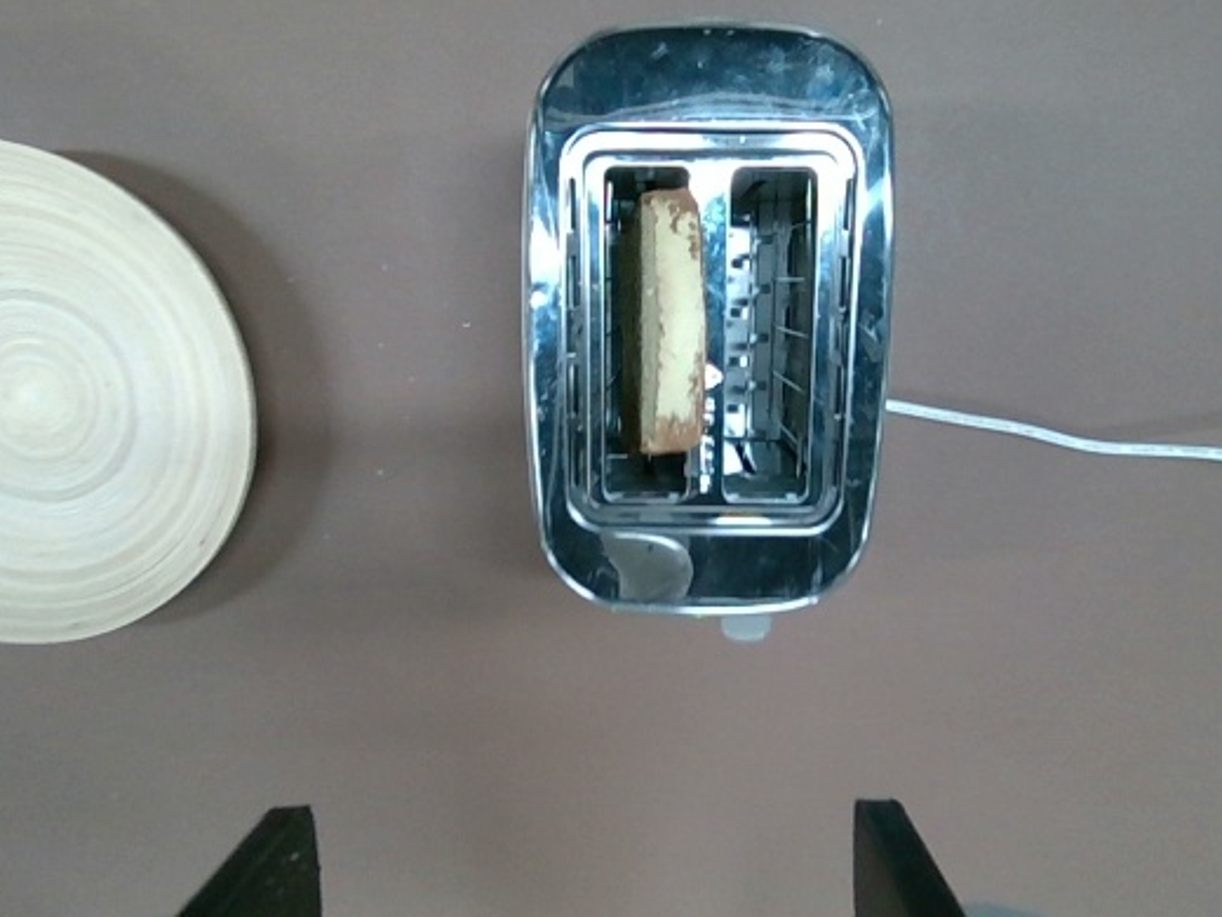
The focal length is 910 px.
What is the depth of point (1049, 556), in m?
0.585
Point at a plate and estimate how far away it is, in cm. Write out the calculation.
Position in the image: (74, 400)
Edge pixels: (72, 163), (72, 638)
Apparent size = 638 - 163 = 475 px
True size ~ 28.9 cm
Depth = focal length * true size / apparent size = 910 * 28.9 / 475 = 55.4 cm
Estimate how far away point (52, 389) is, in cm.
56.3
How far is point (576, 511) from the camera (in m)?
0.400
